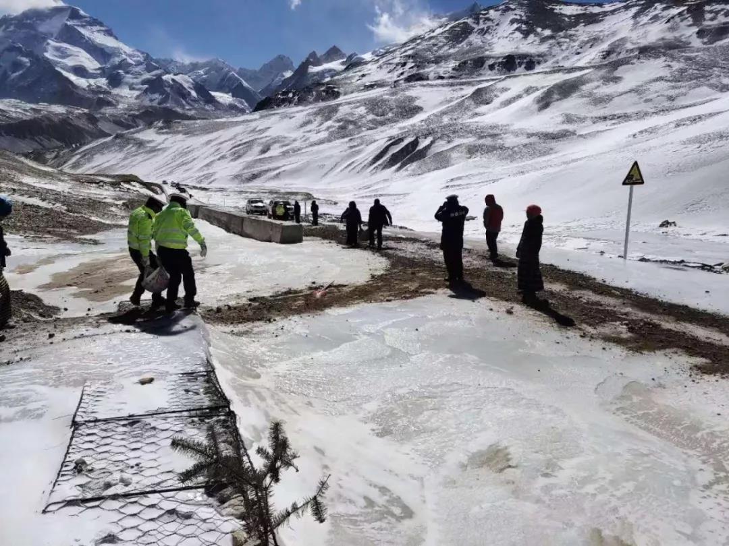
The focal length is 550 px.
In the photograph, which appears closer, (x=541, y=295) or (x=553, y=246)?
(x=541, y=295)

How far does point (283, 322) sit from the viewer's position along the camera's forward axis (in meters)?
7.24

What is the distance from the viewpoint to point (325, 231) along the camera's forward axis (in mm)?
19984

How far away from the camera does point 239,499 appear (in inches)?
116

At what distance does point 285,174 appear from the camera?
77.9m

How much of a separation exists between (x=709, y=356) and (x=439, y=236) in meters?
12.8

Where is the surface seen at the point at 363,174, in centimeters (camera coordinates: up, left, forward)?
(1212, 12, 6750)

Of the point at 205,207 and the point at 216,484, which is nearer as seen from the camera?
the point at 216,484

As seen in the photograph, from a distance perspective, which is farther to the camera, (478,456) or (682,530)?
(478,456)

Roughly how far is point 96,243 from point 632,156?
22594mm

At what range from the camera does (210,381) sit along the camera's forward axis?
436 cm

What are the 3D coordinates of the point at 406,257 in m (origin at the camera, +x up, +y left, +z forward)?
(0.36, -0.99, 13.06)

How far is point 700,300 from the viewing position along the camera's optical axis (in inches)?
347

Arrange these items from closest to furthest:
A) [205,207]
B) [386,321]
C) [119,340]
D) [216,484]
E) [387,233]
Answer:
1. [216,484]
2. [119,340]
3. [386,321]
4. [387,233]
5. [205,207]

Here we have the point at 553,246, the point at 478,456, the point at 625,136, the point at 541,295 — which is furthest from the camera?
the point at 625,136

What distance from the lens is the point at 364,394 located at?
5074 mm

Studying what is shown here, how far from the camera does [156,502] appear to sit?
291 cm

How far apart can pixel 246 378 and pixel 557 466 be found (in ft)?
9.05

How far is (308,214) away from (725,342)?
25817 mm

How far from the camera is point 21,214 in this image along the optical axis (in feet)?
58.4

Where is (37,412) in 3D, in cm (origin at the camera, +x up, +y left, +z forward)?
(-95, 224, 374)

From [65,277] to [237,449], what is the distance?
8.98 metres

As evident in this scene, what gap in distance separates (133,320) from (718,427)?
576cm
